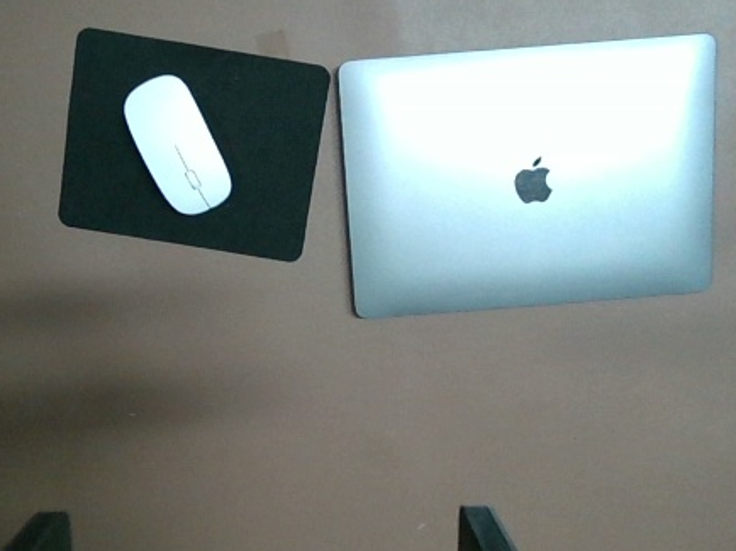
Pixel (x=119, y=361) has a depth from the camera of 55.3 cm.
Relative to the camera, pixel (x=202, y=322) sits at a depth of 55.4 cm.
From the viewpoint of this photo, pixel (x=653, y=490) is 61.6 cm away.
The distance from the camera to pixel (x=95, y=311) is 54.4 cm.
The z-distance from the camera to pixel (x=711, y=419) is 60.9 cm.
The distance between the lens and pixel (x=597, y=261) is 57.0 cm.
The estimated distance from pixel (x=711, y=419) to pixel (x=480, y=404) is 20.7 cm.
